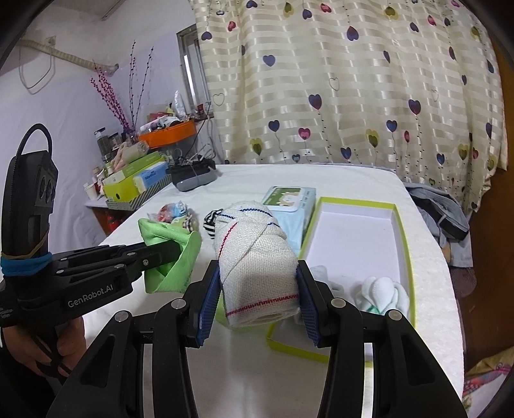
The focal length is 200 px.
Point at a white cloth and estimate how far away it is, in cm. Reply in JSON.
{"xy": [257, 260], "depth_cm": 9.9}
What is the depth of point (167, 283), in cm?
12.7
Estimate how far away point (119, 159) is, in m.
0.90
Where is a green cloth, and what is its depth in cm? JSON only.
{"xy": [172, 276], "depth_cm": 13.0}
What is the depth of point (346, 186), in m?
0.45
